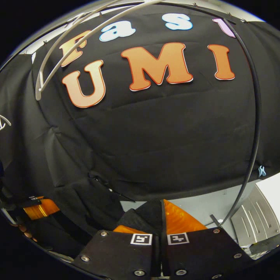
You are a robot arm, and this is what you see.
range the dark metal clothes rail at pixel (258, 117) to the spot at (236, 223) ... 37.1in
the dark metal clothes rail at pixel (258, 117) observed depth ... 9.0in
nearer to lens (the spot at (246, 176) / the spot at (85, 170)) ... the spot at (246, 176)
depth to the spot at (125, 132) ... 33.7in
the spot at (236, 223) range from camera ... 19.8in
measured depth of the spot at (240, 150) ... 31.7in
